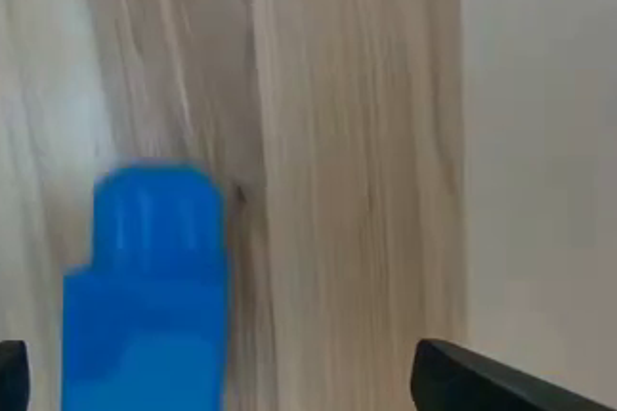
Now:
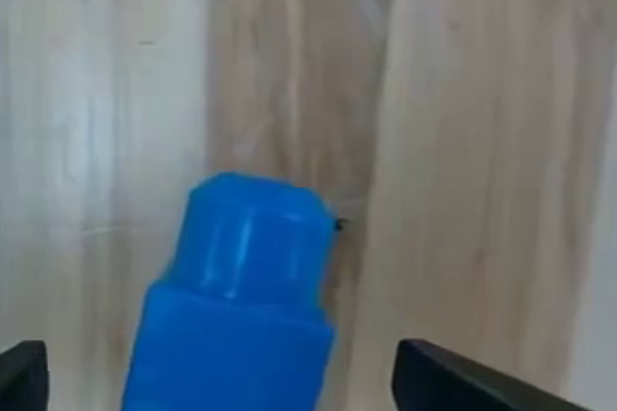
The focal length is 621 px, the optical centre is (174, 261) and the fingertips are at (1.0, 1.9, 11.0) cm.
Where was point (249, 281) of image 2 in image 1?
[155, 258]
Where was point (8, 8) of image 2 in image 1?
out of view
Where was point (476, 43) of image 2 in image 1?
[331, 15]
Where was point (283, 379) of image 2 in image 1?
[192, 335]
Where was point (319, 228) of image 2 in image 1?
[205, 202]
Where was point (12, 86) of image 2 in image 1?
out of view
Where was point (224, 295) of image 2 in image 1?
[135, 272]
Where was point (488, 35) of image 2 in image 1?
[341, 5]
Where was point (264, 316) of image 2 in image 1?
[169, 285]
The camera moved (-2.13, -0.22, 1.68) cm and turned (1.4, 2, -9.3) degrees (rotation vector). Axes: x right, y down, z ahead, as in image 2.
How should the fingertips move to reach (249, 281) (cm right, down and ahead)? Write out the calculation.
Match in image 1: (155, 258)
Lens distortion: small
With the camera's turn undone = (155, 258) rotated by (-1.4, -2, 9.3) degrees = (133, 268)
Parallax in x = 133 - 249 = -116 px
Pixels from centre = 133 - 174 = -41 px
Depth = (focal length · move right - pixels from centre · move ahead) / parallax = (621 · (-2.13) - (-41) · 1.68) / (-116) = (-1322.73 - (-68.88)) / (-116) = -1253.85 / (-116) = 10.8 cm
Right of the camera = (x - centre x) · depth / focal length = (249 - 174) · 10.8 / 621 = 1.3 cm
Down from the camera = (y - centre y) · depth / focal length = (281 - 261) · 10.8 / 621 = 0.3 cm
From the fingertips = (right, down, depth) - fingertips = (1.3, 0.3, 10.8) - (1.0, 1.9, 11.0) = (0.3, -1.6, -0.2) cm
Is that point where the fingertips would close? maybe
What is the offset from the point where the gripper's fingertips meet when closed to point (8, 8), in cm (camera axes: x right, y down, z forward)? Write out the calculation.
Match in image 1: out of view, so can't triangulate
Depth by eye ≈ 12.8 cm
Right of the camera = (x - centre x) · depth / focal length = (8 - 174) · 12.8 / 621 = -3.4 cm
Down from the camera = (y - centre y) · depth / focal length = (8 - 261) · 12.8 / 621 = -5.2 cm
From the fingertips = (right, down, depth) - fingertips = (-3.4, -5.2, 12.8) - (1.0, 1.9, 11.0) = (-4.4, -7.1, 1.8) cm
Is that point where the fingertips would close? no
